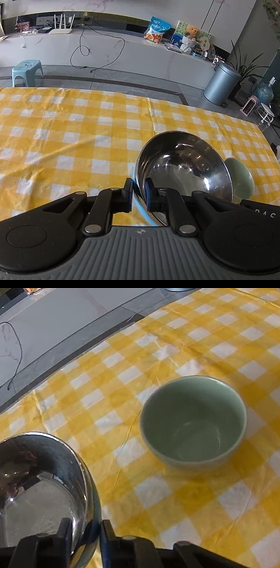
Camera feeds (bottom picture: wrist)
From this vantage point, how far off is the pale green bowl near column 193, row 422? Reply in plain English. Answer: Relative to the camera, the pale green bowl near column 193, row 422 sits at a depth of 9.8 inches.
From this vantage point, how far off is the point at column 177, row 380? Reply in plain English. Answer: Relative to the camera, the point at column 177, row 380 sits at a depth of 9.3 inches.
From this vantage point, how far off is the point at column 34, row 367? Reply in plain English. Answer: Relative to the camera, the point at column 34, row 367 sits at a depth of 49.1 inches.
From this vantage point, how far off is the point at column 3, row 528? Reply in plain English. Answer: Relative to the camera, the point at column 3, row 528 sits at a depth of 6.1 inches.
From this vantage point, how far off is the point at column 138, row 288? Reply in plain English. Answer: Relative to the camera, the point at column 138, row 288 sits at a depth of 52.6 inches.
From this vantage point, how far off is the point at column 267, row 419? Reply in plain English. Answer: Relative to the camera, the point at column 267, row 419 sits at a depth of 9.6 inches.
